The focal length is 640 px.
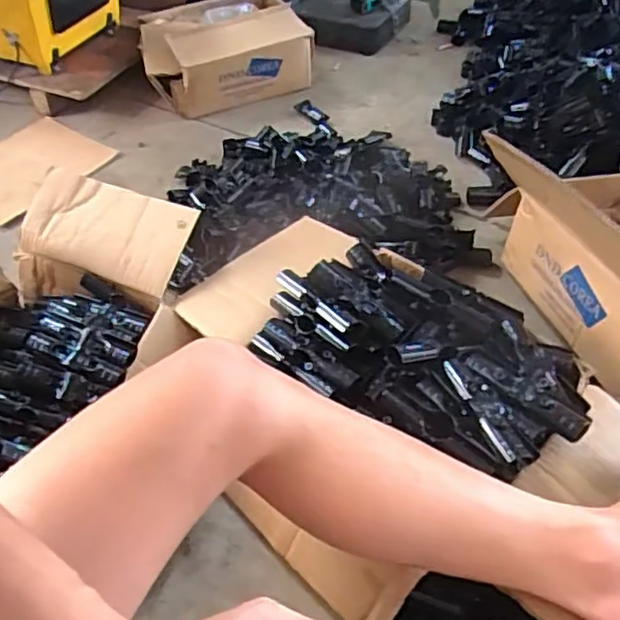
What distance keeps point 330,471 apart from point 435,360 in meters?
0.22

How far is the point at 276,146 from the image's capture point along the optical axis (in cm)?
114.4

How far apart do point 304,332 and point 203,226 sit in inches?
14.33

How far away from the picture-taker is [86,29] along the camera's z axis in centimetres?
147.1

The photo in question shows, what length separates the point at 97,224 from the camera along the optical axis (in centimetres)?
88.3

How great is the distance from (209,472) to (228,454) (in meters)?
0.02

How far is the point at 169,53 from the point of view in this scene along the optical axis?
1.31 metres

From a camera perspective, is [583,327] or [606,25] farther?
[606,25]

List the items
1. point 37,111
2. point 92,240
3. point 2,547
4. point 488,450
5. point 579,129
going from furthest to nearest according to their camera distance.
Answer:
point 37,111
point 579,129
point 92,240
point 488,450
point 2,547

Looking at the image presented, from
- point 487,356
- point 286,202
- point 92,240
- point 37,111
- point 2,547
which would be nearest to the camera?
point 2,547

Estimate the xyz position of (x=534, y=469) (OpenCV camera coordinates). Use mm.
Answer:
(222, 158, 686)

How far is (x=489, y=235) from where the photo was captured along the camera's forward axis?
1.14m

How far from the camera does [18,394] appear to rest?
706mm

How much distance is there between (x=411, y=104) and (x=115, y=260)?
84.2cm

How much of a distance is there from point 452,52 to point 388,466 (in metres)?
1.30

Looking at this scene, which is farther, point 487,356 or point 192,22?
point 192,22

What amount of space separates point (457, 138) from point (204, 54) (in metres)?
0.55

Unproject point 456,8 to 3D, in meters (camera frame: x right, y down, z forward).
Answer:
(0.407, -0.844, 1.786)

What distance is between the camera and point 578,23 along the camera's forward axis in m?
1.48

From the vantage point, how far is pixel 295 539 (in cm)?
71.6

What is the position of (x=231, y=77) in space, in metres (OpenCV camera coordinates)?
(-0.171, -0.509, 1.357)

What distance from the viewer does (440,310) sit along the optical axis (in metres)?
0.78

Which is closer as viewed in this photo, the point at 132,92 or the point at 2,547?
the point at 2,547
